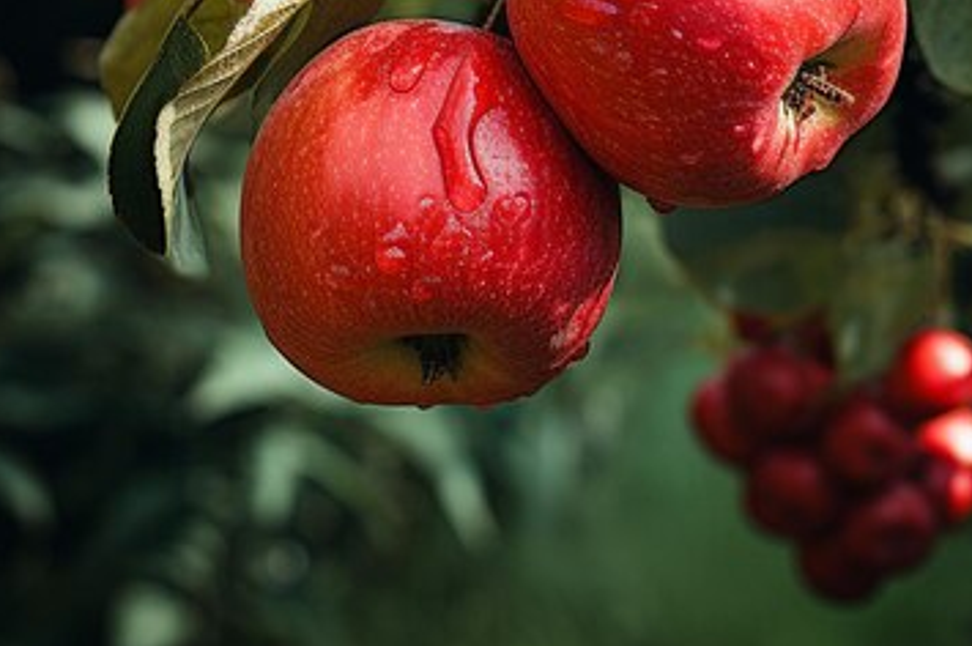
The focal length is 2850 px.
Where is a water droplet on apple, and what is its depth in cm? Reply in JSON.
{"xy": [461, 140], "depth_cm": 50.9}
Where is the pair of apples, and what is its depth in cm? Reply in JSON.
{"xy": [581, 105], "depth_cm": 50.8}
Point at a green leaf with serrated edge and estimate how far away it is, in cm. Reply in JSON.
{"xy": [245, 45], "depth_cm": 51.5}
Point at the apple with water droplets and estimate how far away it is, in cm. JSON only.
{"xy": [705, 9], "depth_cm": 49.4}
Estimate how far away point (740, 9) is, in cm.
49.4
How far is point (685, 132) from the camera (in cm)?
50.1
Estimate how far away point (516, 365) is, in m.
0.528
